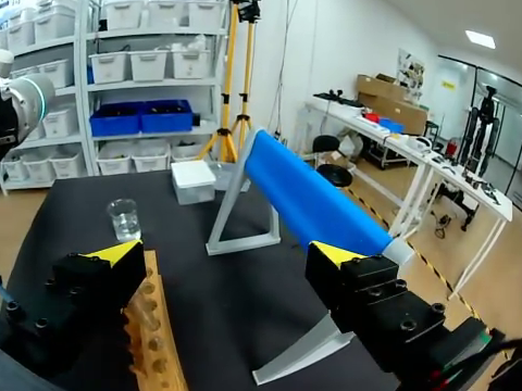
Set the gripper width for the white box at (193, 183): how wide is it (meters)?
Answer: about 0.111 m
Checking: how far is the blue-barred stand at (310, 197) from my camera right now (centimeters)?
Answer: about 22.5 cm
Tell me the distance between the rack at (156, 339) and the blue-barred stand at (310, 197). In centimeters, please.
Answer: about 24.9 cm
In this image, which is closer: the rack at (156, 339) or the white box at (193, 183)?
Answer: the rack
